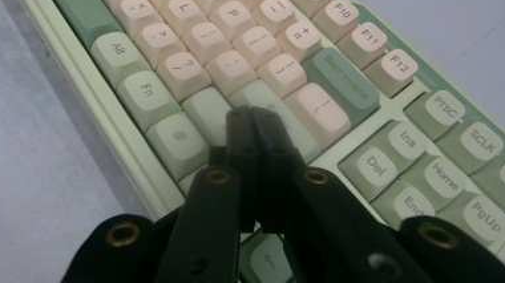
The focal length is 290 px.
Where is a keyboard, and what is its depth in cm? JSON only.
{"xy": [182, 41], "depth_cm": 13.3}
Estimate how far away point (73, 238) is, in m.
0.111
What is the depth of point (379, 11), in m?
0.214
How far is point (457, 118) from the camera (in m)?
0.123
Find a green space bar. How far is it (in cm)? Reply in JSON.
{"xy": [91, 20], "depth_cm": 12.5}
